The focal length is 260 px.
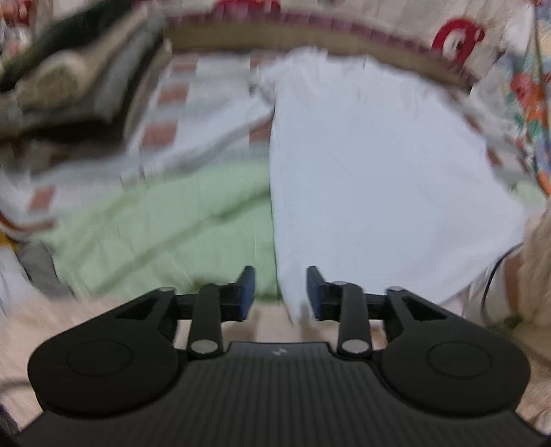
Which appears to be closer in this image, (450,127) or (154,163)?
(154,163)

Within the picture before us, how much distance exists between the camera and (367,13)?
1.584 feet

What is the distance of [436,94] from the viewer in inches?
24.94

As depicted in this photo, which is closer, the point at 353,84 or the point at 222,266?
the point at 222,266

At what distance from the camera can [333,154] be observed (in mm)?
464

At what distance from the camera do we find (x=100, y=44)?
0.281 meters

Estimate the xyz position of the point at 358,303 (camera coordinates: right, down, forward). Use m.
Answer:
(0.029, 0.032, 0.086)

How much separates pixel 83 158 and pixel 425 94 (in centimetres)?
87.7

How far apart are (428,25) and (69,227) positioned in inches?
36.03

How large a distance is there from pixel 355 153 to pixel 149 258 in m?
0.395

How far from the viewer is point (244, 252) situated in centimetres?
32.6

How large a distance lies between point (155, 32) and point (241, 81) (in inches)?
9.71

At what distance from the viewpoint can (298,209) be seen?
0.380m

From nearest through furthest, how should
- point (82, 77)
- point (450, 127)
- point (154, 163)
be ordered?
point (82, 77), point (154, 163), point (450, 127)

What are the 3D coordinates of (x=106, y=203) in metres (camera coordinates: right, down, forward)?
(-0.262, -0.019, 0.340)

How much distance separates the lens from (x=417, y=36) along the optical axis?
1.669 feet

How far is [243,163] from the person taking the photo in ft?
1.413

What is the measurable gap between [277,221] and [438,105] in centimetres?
61.4

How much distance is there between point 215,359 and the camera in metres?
0.057

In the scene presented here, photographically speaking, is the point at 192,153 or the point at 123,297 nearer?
the point at 123,297

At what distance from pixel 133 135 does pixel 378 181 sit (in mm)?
473

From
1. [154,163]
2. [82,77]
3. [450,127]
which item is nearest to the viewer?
[82,77]

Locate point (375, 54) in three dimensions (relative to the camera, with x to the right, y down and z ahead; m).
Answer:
(0.275, -0.449, 0.590)
